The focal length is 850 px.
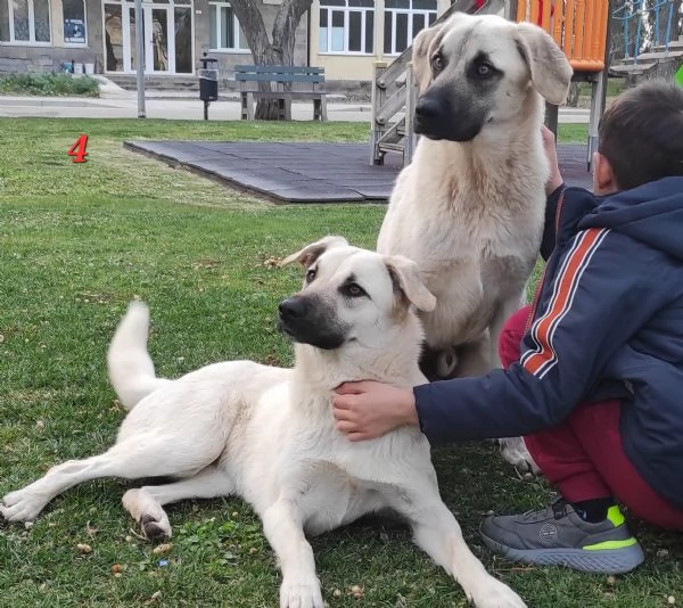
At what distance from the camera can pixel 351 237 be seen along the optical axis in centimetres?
775

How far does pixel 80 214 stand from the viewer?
8.97 meters

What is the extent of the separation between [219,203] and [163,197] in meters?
0.81

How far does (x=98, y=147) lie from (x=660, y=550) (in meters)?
13.6

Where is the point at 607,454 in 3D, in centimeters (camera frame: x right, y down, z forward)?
(81, 46, 260)

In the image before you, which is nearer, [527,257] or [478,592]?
[478,592]

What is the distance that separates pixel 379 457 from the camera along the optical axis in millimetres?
2879

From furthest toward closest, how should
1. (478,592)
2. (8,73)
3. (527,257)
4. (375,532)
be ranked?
(8,73) > (527,257) > (375,532) > (478,592)

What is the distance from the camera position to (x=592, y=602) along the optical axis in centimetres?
253

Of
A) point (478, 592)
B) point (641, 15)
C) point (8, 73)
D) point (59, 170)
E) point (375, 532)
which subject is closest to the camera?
point (478, 592)

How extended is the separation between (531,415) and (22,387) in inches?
103

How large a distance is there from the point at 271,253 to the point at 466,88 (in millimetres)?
3793

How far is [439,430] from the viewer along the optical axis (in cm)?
271

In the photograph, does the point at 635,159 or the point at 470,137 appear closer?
the point at 635,159

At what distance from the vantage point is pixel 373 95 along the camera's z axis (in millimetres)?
13602

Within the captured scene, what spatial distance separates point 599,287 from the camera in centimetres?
244

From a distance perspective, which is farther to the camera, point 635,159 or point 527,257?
point 527,257

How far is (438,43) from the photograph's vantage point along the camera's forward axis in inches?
157

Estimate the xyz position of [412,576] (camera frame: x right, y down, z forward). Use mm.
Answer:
(225, 861, 2680)

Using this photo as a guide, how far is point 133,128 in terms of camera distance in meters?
18.4

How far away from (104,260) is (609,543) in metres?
5.17

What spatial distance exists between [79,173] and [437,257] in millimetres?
9366

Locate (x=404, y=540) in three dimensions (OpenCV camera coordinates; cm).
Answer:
(22, 81, 293)
